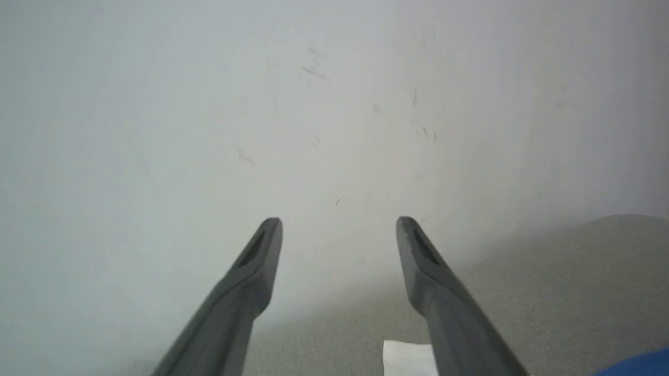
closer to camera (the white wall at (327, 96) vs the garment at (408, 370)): the garment
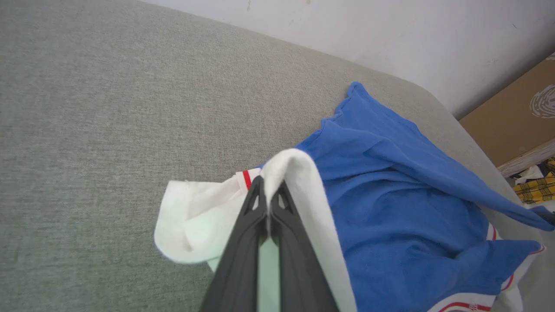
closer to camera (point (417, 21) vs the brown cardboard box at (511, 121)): point (417, 21)
